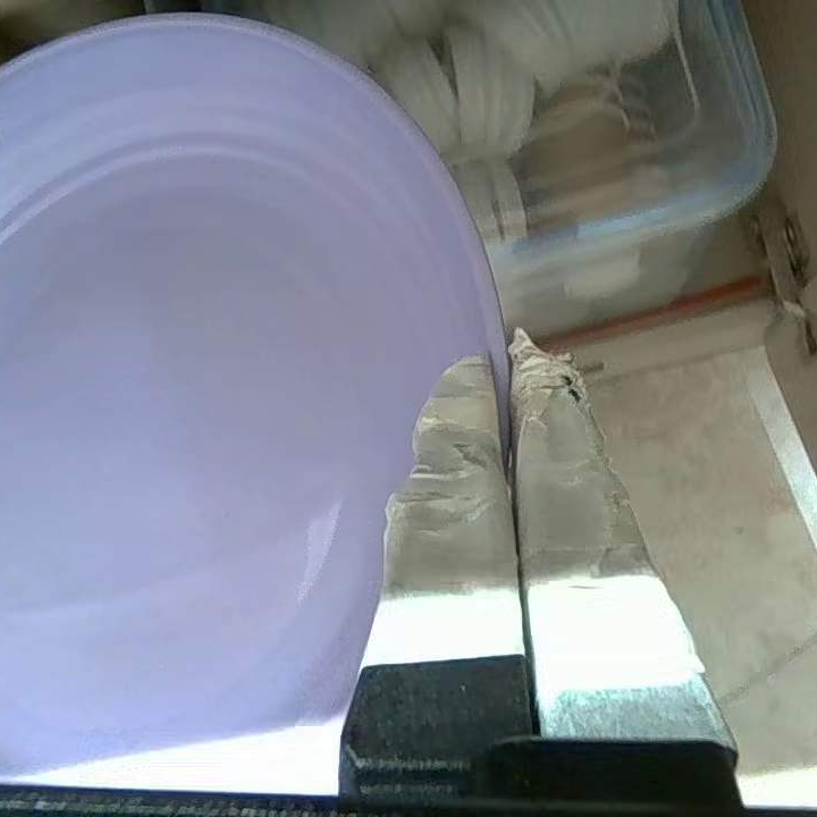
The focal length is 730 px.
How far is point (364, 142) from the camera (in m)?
0.151
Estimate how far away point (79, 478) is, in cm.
17.9
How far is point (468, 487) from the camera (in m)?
0.097
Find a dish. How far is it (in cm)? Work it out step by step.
Location: (89, 420)
Opposite edges: (28, 54), (147, 750)
Apparent size = √((147 - 28)² + (750 - 54)²) = 706 px
Real size ≈ 16.2 cm
Depth = focal length · real size / apparent size = 730 · 16.2 / 706 = 16.8 cm
